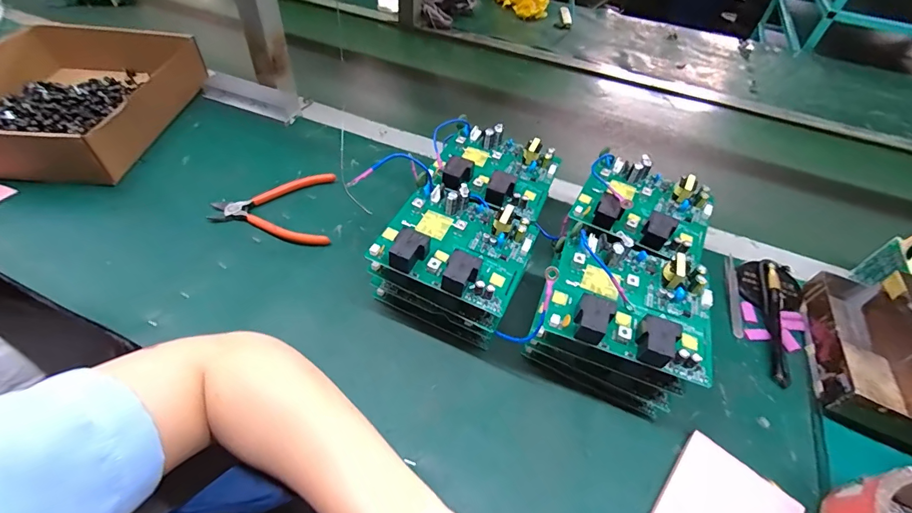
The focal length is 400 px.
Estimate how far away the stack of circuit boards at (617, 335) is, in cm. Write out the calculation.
Edge pixels: (545, 317), (712, 377)
Physical span parallel to the image plane ≈ 16.2 cm
Span in the image = √((712 − 545)² + (377 − 317)²) = 177 px
Distance = focal length × physical span / span in the image = 400 × 16.2 / 177 = 36.6 cm
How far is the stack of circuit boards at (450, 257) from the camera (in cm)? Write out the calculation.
Edge pixels: (376, 238), (510, 300)
Physical span parallel to the image plane ≈ 14.6 cm
Span in the image = √((510 − 376)² + (300 − 238)²) = 148 px
Distance = focal length × physical span / span in the image = 400 × 14.6 / 148 = 39.5 cm
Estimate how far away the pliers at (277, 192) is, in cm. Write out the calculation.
Edge pixels: (207, 218), (336, 177)
Physical span parallel to the image plane ≈ 16.3 cm
Span in the image = √((336 − 207)² + (218 − 177)²) = 135 px
Distance = focal length × physical span / span in the image = 400 × 16.3 / 135 = 48.3 cm
